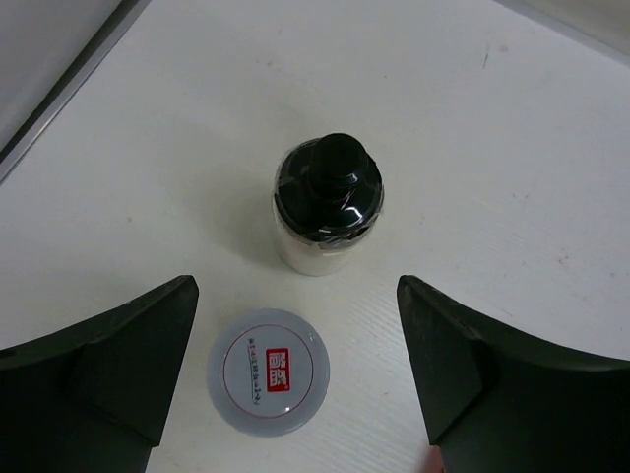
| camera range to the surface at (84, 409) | 8 centimetres. |
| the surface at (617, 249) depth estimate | 31 centimetres. |
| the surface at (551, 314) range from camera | 30 centimetres. |
